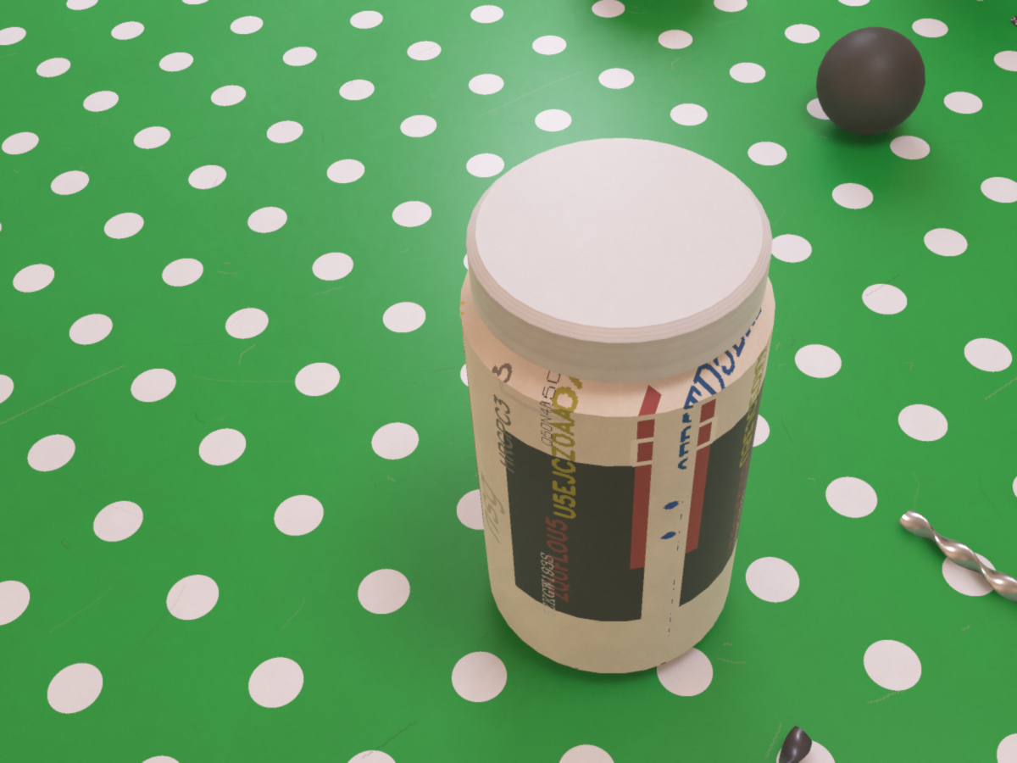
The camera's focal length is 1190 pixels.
### open gripper how much for the ball?
38 millimetres

### Jaw opening for the jar?
63 millimetres

### How far off is the jar from whoever took this picture?
231 millimetres

